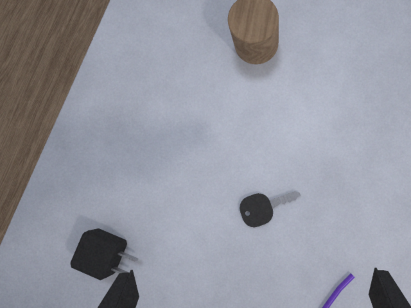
In gripper coordinates, the offset from the fingertips to the cylinder @ (254, 30) is 0 cm to the right, 6 cm up and 18 cm forward.
Lining my fingers up with the charger takes a sideways move of 12 cm to the left.
The key is located 15 cm from the end effector's fingertips.
The depth of the charger is 26 cm.
